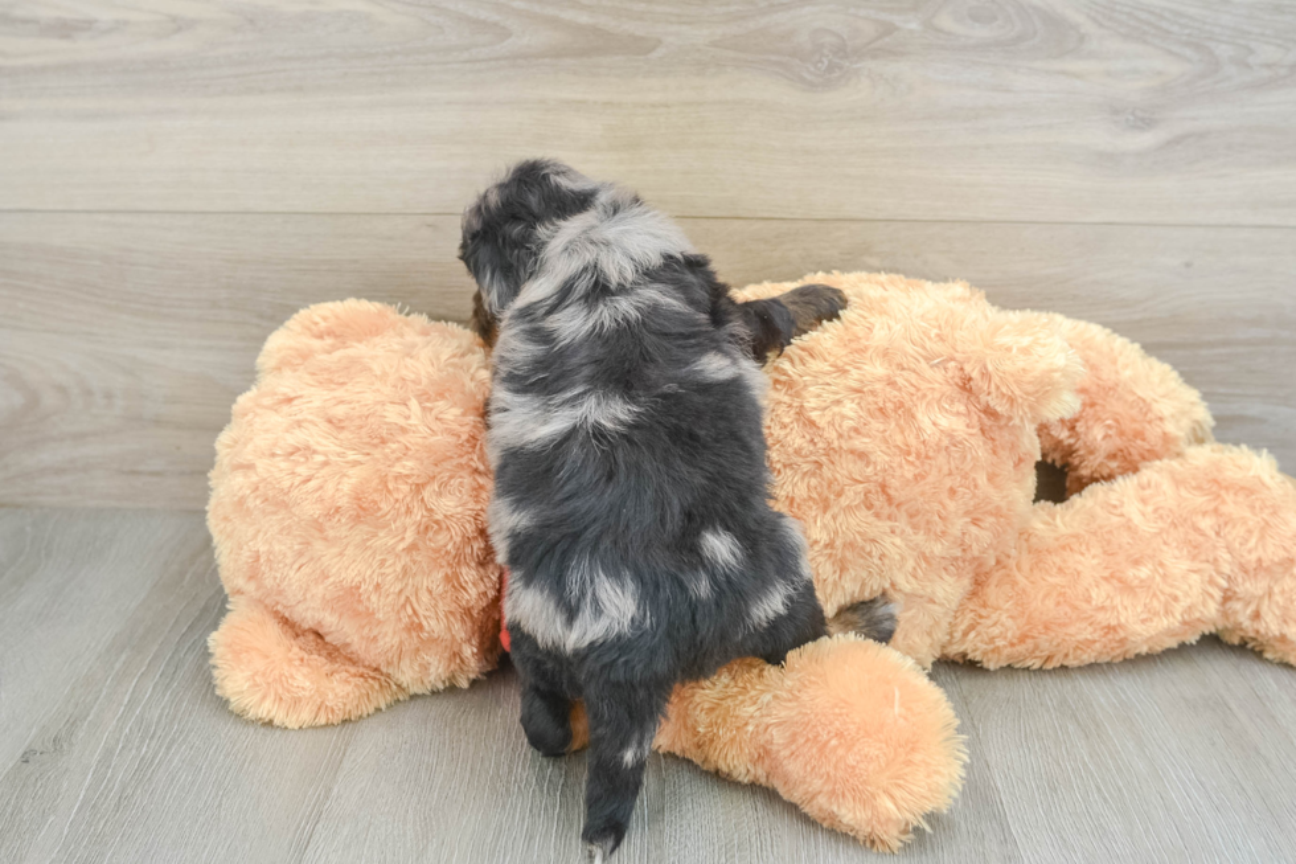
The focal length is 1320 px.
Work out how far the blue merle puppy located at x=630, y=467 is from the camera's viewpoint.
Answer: ~69.9cm.
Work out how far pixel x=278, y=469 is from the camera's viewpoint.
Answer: ~81.2cm.
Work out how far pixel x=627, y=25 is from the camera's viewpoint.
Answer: ~88.1cm.
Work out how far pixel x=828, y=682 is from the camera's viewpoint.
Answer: ~73.6cm.
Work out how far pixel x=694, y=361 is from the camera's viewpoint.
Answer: ~73.3cm.
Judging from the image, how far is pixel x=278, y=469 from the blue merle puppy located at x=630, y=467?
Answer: ~24.6cm.
